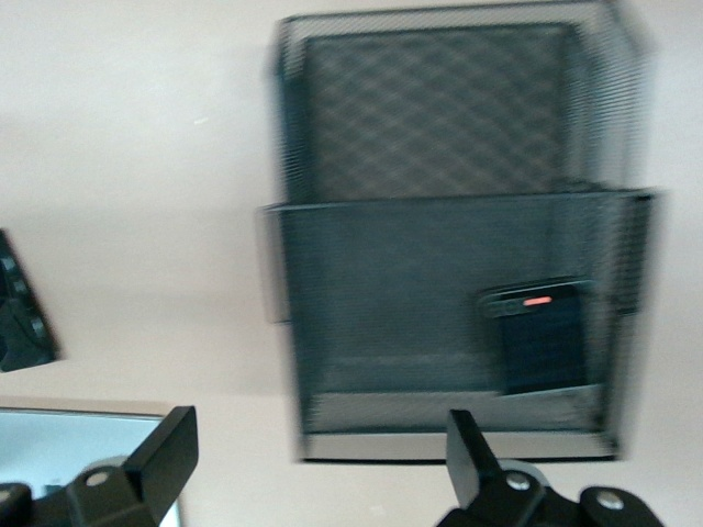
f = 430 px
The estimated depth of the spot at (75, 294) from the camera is 0.47 metres.
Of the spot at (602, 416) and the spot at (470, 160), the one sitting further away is the spot at (470, 160).
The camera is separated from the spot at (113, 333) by 0.48 metres.
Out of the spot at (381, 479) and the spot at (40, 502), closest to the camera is the spot at (40, 502).
